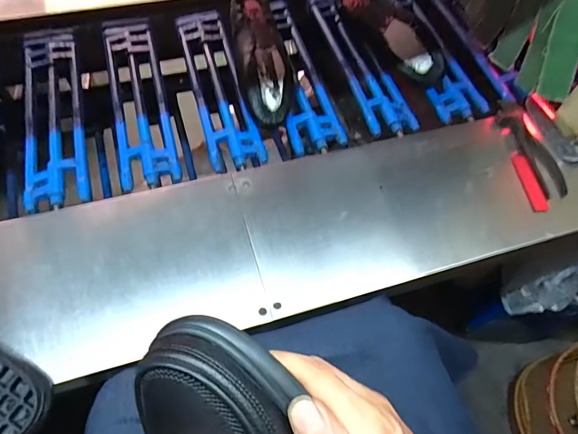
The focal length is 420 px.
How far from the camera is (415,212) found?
2.020 feet

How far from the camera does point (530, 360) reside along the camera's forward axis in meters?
1.200

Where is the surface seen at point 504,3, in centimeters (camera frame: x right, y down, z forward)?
(38.6, -38.2, 74.4)

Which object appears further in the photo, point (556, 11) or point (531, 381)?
point (531, 381)

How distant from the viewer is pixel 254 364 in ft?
0.782

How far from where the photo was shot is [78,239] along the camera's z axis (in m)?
0.564

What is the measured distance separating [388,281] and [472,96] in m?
0.445

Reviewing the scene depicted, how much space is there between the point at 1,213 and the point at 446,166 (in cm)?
78.6

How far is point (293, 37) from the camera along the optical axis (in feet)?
2.800

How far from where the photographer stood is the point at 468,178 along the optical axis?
651mm

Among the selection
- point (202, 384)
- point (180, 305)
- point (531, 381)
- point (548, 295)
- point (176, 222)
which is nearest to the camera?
point (202, 384)

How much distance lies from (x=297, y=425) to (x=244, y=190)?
16.84 inches

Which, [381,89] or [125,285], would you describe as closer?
[125,285]

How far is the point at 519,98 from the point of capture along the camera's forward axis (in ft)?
2.556

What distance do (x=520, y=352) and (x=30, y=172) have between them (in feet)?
4.227

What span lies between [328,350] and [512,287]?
62.5cm

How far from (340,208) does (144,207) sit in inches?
11.02

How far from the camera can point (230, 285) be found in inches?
21.60

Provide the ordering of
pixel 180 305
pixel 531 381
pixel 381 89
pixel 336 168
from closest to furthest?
pixel 180 305 < pixel 336 168 < pixel 381 89 < pixel 531 381

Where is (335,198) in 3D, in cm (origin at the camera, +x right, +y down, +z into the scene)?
(6.9, -2.8, 62.3)

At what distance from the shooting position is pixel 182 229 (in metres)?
0.579

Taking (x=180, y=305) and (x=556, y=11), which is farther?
(x=556, y=11)

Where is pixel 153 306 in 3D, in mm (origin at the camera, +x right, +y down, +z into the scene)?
(-169, 111, 528)
